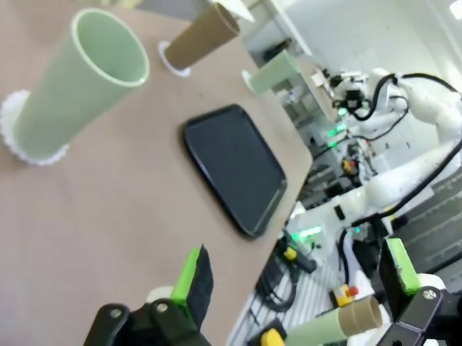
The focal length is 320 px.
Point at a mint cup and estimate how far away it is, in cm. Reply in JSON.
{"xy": [72, 87], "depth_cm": 22.0}
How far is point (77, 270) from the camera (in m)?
0.264
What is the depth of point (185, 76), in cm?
68.4
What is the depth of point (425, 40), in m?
4.361
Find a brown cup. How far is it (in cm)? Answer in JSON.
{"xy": [213, 28], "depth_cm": 58.9}
